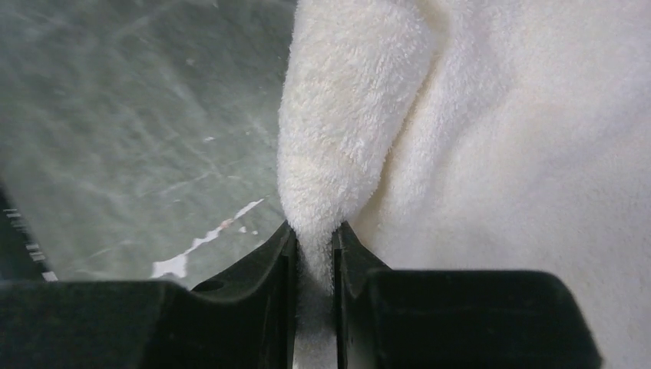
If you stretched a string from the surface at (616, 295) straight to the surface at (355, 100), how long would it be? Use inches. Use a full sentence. As the crow flies, the surface at (616, 295) to the surface at (355, 100) is 5.0 in.
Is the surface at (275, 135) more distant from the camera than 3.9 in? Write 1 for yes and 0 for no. 1
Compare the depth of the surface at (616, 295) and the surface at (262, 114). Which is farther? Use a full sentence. Of the surface at (616, 295) and the surface at (262, 114), the more remote from the camera is the surface at (262, 114).
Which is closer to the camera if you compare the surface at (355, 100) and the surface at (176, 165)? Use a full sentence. Of the surface at (355, 100) and the surface at (176, 165), the camera is closer to the surface at (355, 100).
